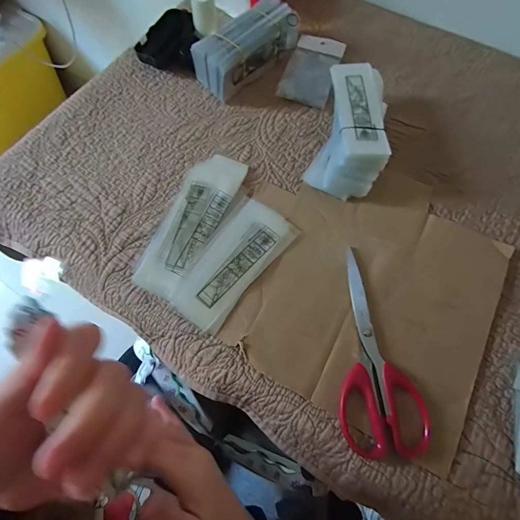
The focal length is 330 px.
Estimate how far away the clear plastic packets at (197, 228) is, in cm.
38.1
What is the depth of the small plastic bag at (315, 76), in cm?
47.1
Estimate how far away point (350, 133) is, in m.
0.378
